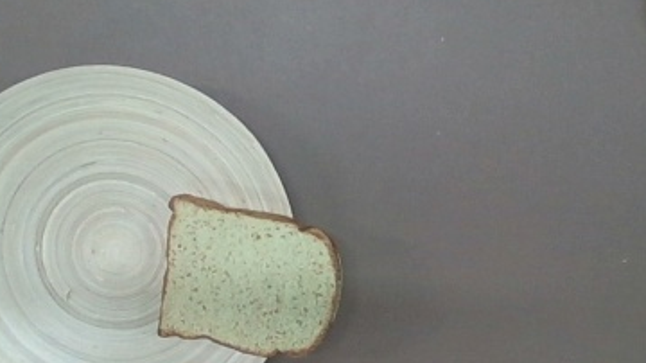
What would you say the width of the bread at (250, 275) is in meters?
0.141 m

